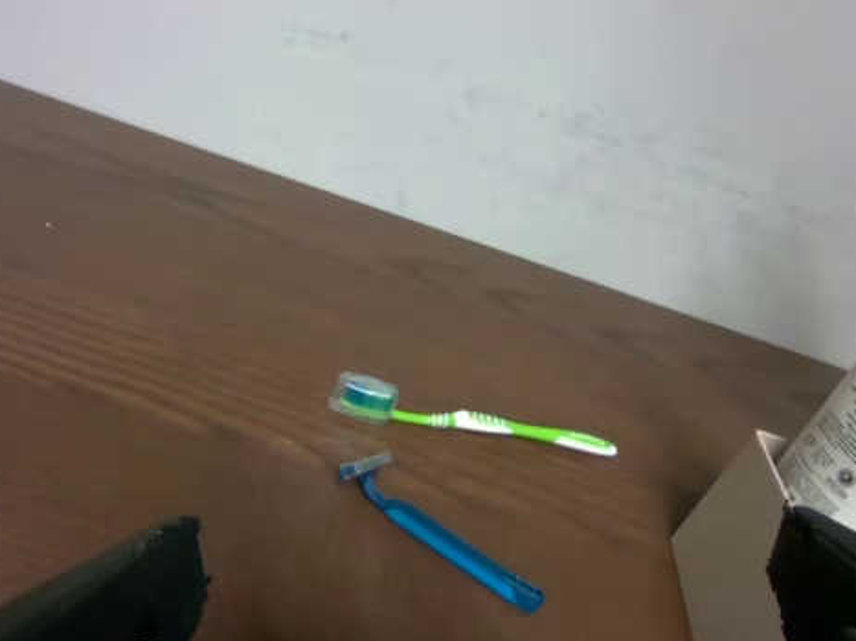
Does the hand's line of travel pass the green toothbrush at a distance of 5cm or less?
No.
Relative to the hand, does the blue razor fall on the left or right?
right
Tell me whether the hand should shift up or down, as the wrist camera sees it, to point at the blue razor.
down
